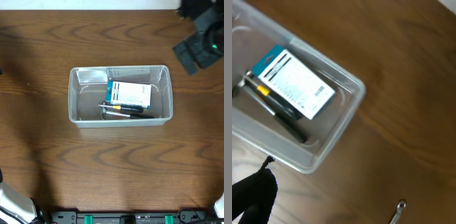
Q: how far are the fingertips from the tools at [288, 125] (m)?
0.359 m.
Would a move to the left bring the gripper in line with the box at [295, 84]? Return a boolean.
True
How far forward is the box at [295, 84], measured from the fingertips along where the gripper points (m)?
0.315 m.
